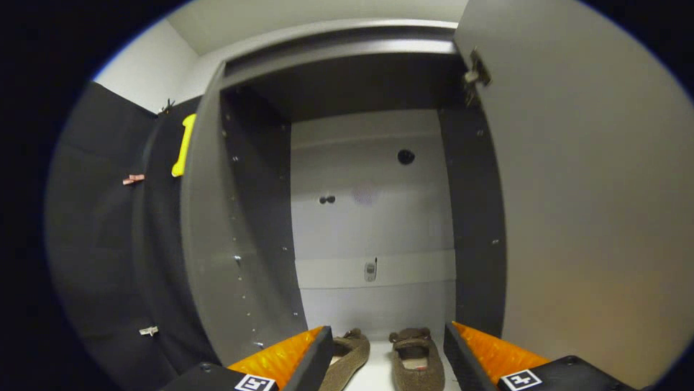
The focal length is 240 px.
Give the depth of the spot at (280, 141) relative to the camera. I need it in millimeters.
488 millimeters.

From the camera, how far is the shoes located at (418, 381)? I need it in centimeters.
22.4 centimeters.

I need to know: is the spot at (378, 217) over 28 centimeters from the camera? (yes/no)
Yes.

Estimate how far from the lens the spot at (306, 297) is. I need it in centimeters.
47.6 centimeters.

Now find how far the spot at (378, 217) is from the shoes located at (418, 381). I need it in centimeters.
35.8 centimeters.

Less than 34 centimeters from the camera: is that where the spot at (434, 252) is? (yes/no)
No.

